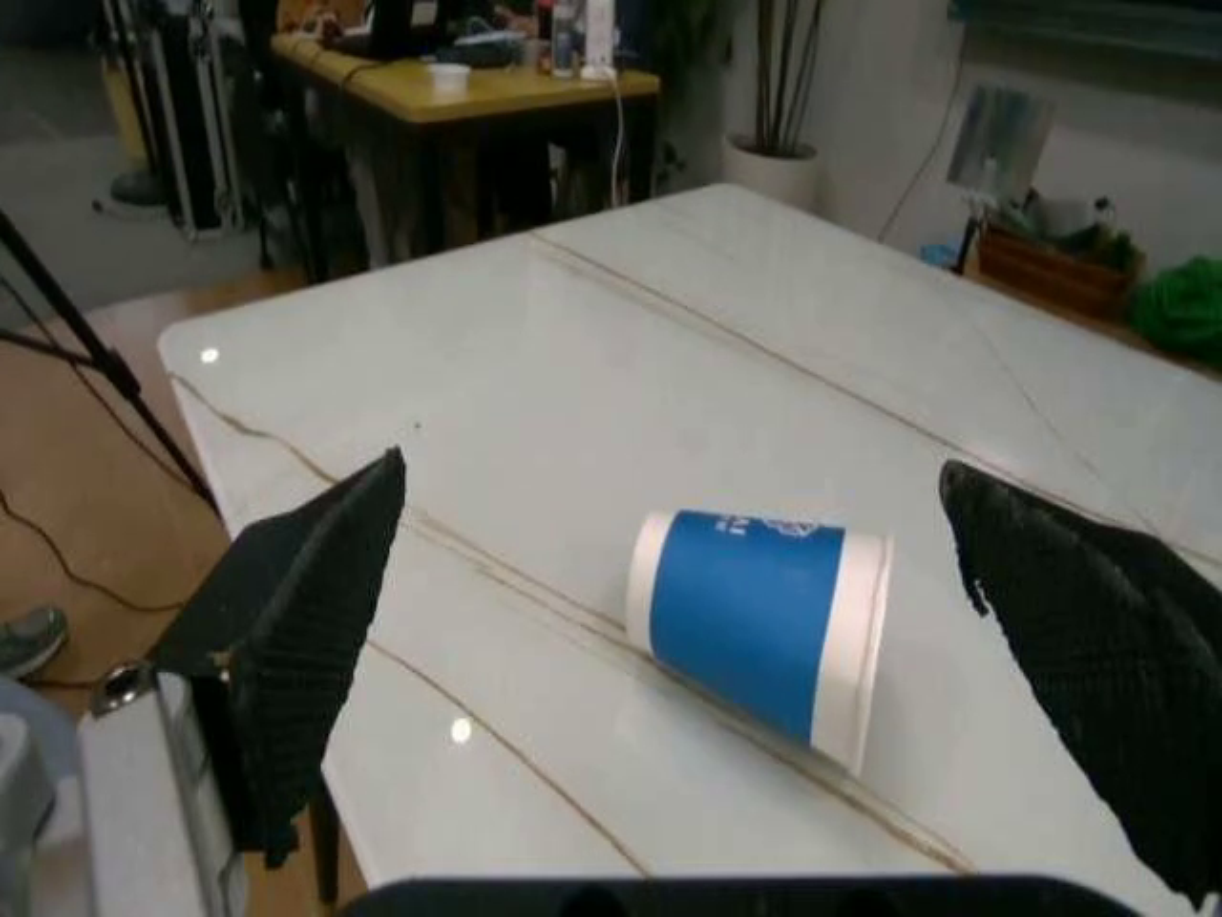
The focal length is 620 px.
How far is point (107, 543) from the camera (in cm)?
154.6
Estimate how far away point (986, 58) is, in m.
2.050
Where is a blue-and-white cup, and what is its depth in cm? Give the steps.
Pixel: (766, 610)
Endpoints: (627, 616), (877, 654)
Size in the image = √((877 − 627)² + (654 − 616)²) = 253 px
Real size ≈ 11.6 cm
Distance from the camera = focal length × real size ÷ size in the image = 620 × 11.6 ÷ 253 = 28.4 cm
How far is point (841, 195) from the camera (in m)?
2.550
